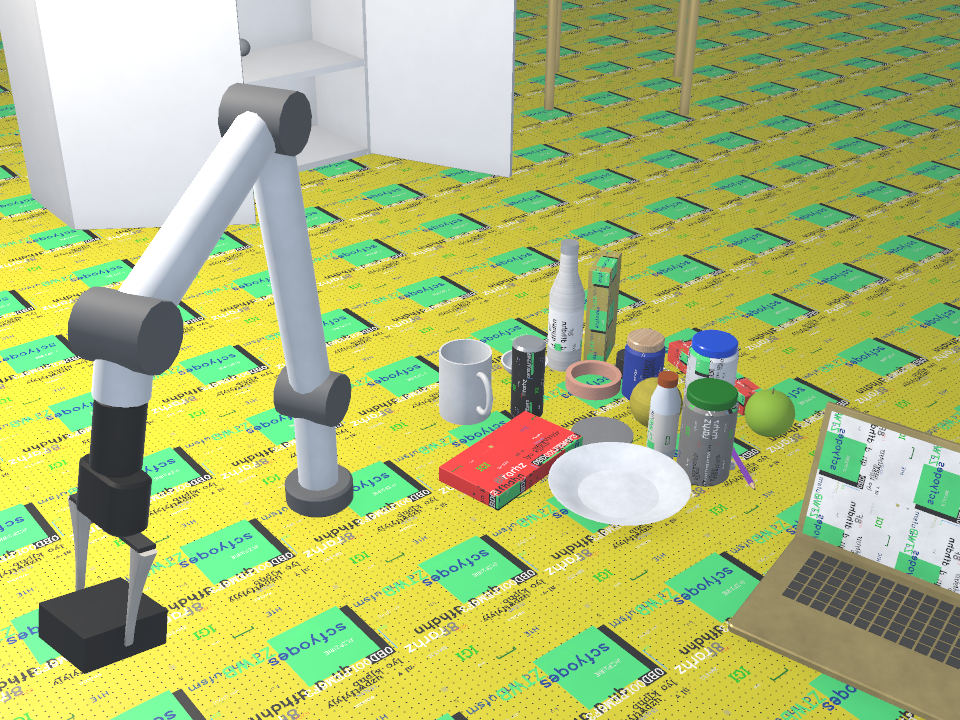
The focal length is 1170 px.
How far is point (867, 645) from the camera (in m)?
1.434
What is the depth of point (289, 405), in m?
1.590
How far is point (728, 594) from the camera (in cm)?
153.1
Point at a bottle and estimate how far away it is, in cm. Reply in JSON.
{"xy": [664, 415], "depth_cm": 175.7}
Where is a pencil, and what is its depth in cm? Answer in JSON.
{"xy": [743, 469], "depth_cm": 176.3}
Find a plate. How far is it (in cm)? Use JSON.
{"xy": [619, 483], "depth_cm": 173.7}
